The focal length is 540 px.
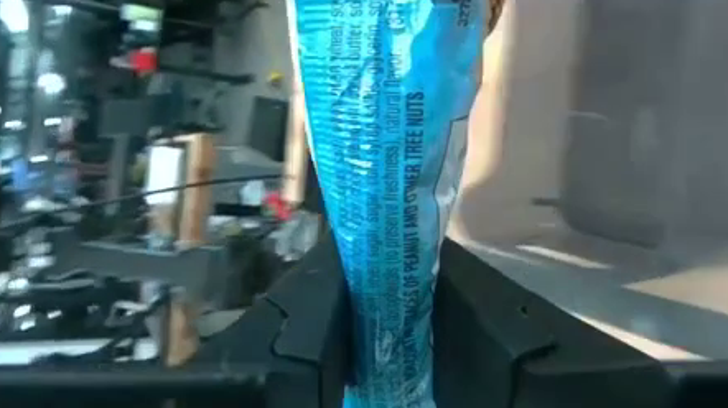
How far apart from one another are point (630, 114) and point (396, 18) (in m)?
0.300

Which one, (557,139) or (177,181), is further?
(177,181)

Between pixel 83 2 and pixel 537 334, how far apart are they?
4.669 metres

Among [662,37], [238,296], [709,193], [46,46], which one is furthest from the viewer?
[46,46]

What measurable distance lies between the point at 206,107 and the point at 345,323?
16.466 feet

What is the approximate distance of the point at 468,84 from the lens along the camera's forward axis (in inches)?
2.99

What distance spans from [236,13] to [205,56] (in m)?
0.506

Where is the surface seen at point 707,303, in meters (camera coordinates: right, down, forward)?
(0.174, 0.050, 0.284)

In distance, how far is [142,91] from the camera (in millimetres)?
4125

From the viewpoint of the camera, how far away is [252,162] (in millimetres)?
2033

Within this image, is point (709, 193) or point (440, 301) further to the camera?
point (709, 193)

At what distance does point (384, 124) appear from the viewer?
0.074 meters

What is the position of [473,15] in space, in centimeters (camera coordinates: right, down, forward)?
(1.5, -2.6, 7.2)

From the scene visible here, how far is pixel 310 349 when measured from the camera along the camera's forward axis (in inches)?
2.46

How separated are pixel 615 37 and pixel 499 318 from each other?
1.052 ft

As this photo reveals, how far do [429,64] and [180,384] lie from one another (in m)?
0.051

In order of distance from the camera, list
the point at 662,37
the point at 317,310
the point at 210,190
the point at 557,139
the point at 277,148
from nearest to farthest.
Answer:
the point at 317,310, the point at 662,37, the point at 557,139, the point at 210,190, the point at 277,148

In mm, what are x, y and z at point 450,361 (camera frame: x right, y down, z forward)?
(13, 24, 86)

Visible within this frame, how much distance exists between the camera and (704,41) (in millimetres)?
287

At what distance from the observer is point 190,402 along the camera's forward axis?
35 millimetres

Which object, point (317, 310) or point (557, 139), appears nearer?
point (317, 310)

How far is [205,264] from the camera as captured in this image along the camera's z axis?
0.643 meters

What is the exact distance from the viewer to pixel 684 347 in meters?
0.293
